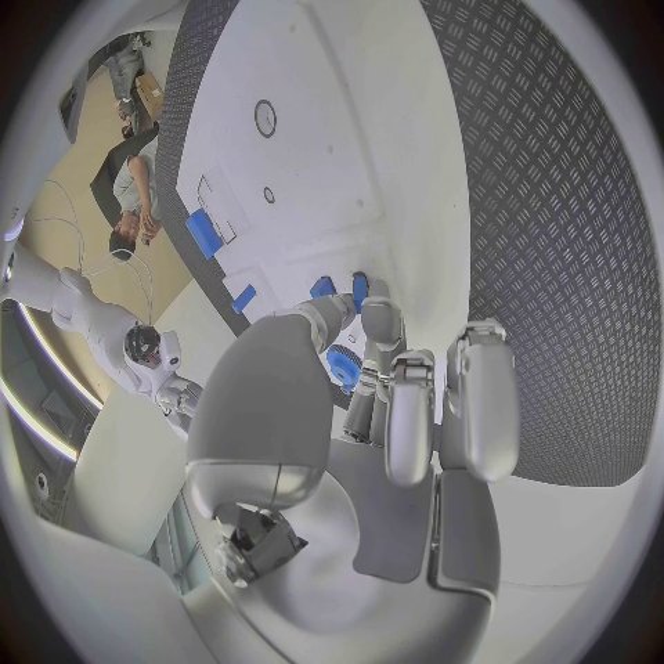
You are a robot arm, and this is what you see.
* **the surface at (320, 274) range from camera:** 16.4 centimetres
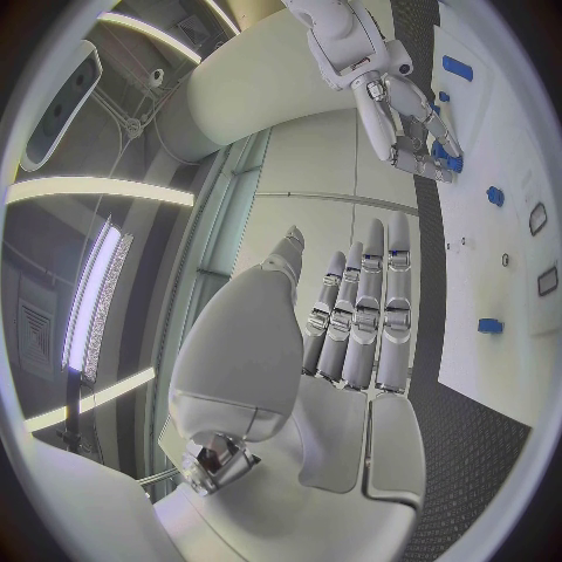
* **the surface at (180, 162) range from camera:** 171.1 centimetres
